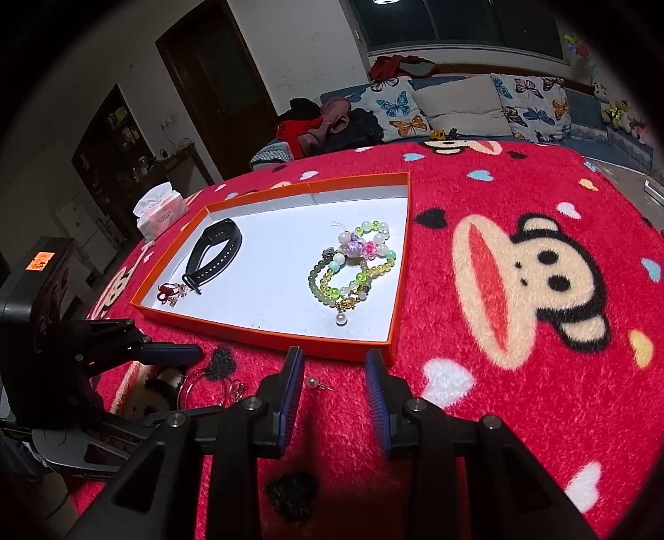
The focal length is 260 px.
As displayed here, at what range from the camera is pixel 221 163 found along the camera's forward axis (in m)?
2.193

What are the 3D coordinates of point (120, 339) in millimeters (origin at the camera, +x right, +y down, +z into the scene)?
(-164, 40, 142)

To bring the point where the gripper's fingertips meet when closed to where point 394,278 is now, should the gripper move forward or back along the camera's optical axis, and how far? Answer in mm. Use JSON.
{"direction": "forward", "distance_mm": 58}

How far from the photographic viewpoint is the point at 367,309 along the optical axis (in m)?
0.177

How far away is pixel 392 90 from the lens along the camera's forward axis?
4.028 ft

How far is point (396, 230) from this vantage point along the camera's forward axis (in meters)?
0.221

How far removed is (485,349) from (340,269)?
0.417 ft

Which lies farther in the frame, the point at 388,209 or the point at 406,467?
the point at 388,209

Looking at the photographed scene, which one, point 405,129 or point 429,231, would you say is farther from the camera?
point 405,129

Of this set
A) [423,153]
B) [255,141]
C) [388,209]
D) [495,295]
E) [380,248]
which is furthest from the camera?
[255,141]

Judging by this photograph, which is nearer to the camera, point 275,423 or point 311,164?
point 275,423

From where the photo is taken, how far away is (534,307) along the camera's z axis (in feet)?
0.436

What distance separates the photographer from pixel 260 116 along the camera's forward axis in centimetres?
188.2

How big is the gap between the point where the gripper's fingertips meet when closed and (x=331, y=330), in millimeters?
45

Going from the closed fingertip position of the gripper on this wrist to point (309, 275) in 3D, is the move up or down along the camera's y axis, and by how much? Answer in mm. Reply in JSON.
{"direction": "up", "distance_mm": 46}

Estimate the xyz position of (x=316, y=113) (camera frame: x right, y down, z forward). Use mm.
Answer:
(-100, -1053, 1286)

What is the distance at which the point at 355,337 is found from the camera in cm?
16.5

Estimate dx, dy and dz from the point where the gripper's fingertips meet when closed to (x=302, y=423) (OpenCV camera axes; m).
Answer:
(-0.019, 0.045, 0.008)

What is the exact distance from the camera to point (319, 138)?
50.74 inches

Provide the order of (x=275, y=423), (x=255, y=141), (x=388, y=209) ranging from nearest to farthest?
(x=275, y=423)
(x=388, y=209)
(x=255, y=141)

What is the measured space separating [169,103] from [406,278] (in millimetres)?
2894

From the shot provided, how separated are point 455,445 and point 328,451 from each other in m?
0.083

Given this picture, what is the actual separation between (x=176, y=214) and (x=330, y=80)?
173.6cm

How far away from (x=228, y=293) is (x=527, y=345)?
25.0 cm

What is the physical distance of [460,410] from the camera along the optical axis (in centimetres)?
11.4

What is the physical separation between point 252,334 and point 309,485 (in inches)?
3.97

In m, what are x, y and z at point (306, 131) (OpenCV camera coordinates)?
(-0.153, -0.891, 1.259)
